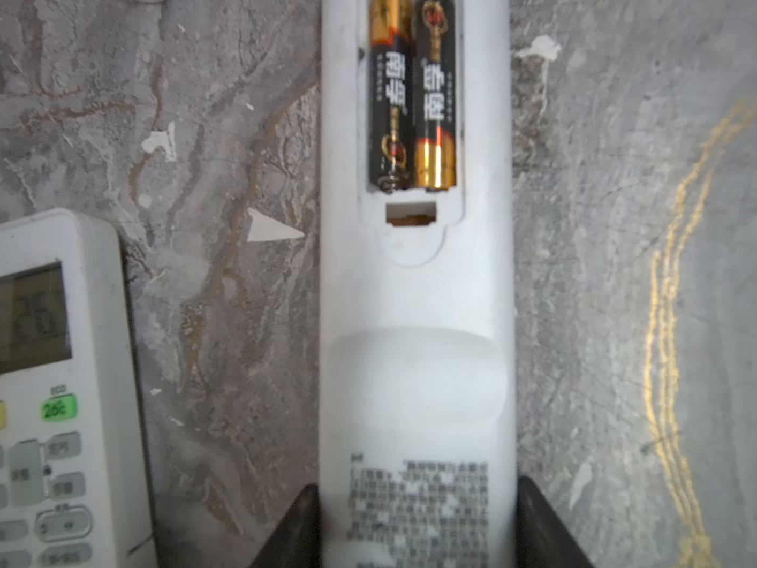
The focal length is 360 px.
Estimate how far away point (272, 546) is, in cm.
7.2
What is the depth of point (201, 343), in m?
0.114
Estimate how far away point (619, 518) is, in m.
0.093
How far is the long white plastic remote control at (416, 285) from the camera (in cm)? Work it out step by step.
Real size ≈ 4.6 cm
Edge pixels: (320, 285), (514, 287)
Size in the image = √((514 − 320)² + (287 − 285)²) = 194 px
Distance from the camera = focal length × real size ÷ size in the image = 360 × 4.6 ÷ 194 = 8.5 cm
